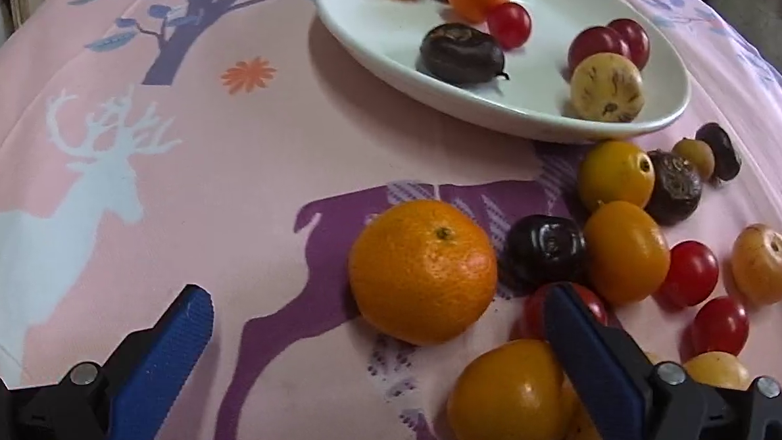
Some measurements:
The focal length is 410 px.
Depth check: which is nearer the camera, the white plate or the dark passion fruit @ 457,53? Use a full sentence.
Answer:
Of the white plate and the dark passion fruit @ 457,53, the one in front from the camera's view is the dark passion fruit.
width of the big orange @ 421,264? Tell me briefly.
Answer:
The big orange @ 421,264 measures 45 mm across.
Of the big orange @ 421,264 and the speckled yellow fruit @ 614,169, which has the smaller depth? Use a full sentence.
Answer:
For the big orange @ 421,264 versus the speckled yellow fruit @ 614,169, closer to the camera is the big orange.
